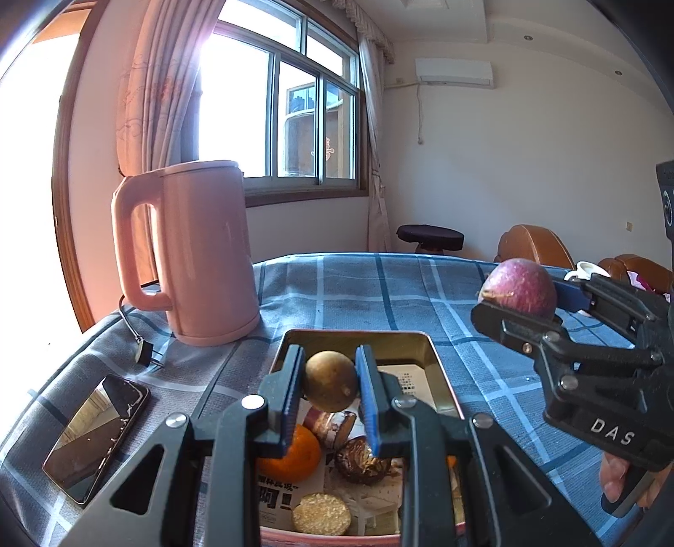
**Estimate depth: the spot at (247, 128). Measure in metres. Round it. Digits only.**
1.2

**I'm trying to figure out if the spot at (494, 242) or the spot at (162, 138) is closer to the camera. Which?**
spot at (162, 138)

**Estimate the camera's range to the spot at (138, 357). Measure in metres. Round it. Digits only.**
0.2

**Tell me the distance from the viewpoint to the spot at (438, 102). Measure in metres. Round it. Digits only.**
1.9

**From this vantage point, how far off is the spot at (357, 120)? Measure in metres. Round it. Digits only.**
2.0

**please estimate depth for the spot at (469, 159)
Measure in metres. Round it. Digits only.**
2.0

